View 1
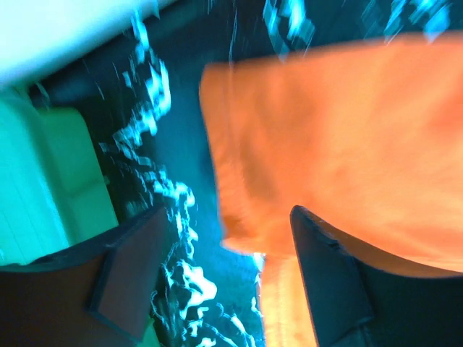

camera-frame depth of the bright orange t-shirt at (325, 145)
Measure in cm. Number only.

17.2

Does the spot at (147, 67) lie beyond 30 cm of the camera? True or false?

False.

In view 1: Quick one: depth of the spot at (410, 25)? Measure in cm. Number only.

14.4

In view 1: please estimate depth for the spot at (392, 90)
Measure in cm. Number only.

15.6

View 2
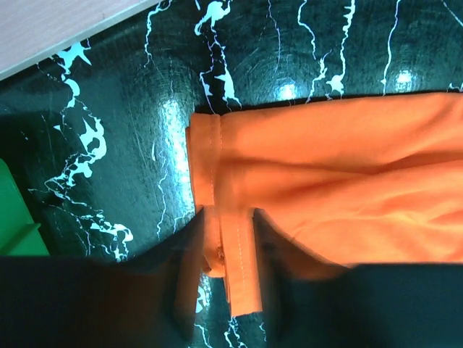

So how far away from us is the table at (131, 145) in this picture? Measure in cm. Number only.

18.1

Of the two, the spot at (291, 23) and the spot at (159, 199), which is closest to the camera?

spot at (291, 23)

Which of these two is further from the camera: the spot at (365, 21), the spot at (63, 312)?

spot at (365, 21)

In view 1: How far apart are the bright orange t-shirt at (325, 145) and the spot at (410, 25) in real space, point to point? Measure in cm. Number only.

7.4

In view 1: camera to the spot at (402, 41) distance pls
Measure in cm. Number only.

14.7

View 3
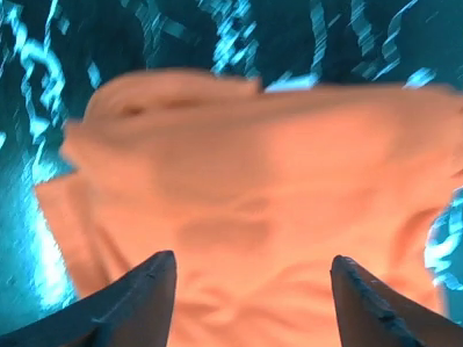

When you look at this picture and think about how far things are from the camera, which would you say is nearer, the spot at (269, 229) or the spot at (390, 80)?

spot at (269, 229)

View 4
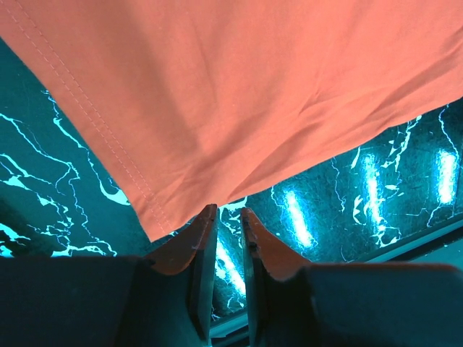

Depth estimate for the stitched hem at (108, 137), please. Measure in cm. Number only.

17.3

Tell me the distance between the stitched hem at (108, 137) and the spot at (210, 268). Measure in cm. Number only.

11.6

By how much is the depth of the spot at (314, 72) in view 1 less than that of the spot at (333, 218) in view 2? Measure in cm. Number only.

3.7

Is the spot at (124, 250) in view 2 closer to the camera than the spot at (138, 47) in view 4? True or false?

False.

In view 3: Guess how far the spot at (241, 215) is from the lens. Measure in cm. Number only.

21.8

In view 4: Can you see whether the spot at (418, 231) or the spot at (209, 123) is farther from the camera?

spot at (418, 231)

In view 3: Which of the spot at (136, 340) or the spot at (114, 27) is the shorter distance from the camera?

spot at (136, 340)

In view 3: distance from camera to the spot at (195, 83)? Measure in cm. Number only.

22.5

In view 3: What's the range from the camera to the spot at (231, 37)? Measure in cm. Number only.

25.4

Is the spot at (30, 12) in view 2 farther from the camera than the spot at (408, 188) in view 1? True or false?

False.

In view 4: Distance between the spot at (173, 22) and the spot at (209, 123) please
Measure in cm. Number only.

6.0

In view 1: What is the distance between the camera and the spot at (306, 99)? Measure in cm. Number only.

16.6

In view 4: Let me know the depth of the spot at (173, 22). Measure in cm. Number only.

15.1

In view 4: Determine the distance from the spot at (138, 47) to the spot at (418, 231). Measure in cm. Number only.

31.2

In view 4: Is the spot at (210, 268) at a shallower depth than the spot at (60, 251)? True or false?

True.

